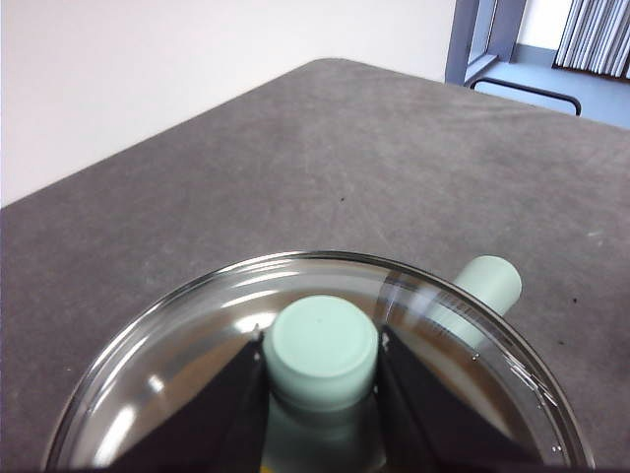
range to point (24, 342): 35.2 cm
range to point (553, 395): 14.1 cm
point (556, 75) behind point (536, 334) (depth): 255.3 cm
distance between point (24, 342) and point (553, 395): 37.3 cm
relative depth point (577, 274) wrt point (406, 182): -11.4 cm
